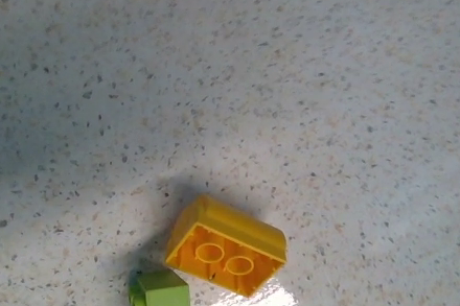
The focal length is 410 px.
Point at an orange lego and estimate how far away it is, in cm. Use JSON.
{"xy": [219, 244], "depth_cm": 18.2}
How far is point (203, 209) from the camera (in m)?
0.179
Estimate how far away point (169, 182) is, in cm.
20.5
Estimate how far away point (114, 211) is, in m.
0.197
